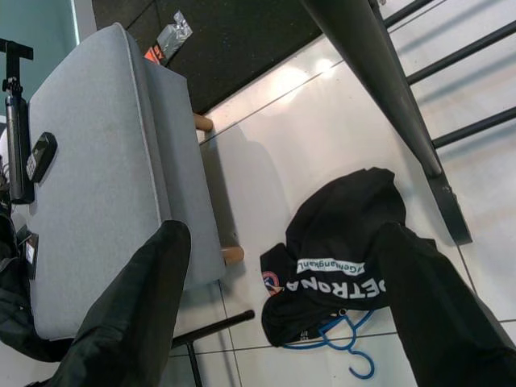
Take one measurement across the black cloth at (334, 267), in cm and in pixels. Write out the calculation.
True size ~ 22.8 cm
Edges: (307, 201), (352, 308)
Size in the image = sqrt((352 - 307)**2 + (308 - 201)**2) = 116 px
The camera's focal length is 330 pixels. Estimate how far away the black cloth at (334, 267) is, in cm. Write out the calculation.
Distance from the camera = focal length * true size / size in the image = 330 * 22.8 / 116 = 64.9 cm
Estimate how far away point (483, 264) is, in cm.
51.9
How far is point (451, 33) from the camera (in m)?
0.567
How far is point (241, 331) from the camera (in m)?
0.808
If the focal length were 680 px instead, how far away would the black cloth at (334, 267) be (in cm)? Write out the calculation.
Distance from the camera = focal length * true size / size in the image = 680 * 22.8 / 116 = 133.7 cm
